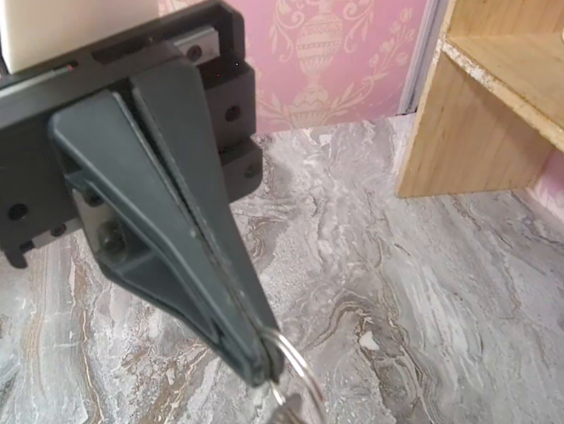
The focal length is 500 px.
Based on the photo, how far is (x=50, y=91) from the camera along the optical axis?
13.0 centimetres

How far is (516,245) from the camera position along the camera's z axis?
692mm

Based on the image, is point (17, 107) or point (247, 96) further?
point (247, 96)

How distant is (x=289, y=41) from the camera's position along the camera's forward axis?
81.6 cm

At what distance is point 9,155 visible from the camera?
5.04 inches

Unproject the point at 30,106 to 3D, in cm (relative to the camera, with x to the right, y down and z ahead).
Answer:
(-6.9, -2.7, 12.6)

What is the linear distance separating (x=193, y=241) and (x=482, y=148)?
2.181ft

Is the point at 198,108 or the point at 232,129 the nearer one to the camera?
the point at 198,108

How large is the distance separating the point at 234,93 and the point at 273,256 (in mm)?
453

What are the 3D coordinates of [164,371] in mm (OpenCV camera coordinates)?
(-117, 145, 486)

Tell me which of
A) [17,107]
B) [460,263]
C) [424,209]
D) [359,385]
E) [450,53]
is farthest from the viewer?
[424,209]

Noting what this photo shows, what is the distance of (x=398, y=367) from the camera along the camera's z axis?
535mm

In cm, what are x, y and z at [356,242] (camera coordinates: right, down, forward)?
(8.6, 3.3, 65.6)

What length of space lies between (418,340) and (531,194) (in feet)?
1.074

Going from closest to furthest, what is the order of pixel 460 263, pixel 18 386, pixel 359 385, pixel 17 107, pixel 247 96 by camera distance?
1. pixel 17 107
2. pixel 247 96
3. pixel 18 386
4. pixel 359 385
5. pixel 460 263

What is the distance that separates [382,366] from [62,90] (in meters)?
0.463

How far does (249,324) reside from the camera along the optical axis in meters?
0.116

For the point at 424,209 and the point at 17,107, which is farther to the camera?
the point at 424,209

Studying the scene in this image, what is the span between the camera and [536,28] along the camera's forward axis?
0.620 metres

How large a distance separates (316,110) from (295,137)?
12.4cm

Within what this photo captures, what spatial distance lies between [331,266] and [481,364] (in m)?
0.172

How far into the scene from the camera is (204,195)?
12.5 cm

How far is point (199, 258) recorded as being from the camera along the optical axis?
0.390 feet
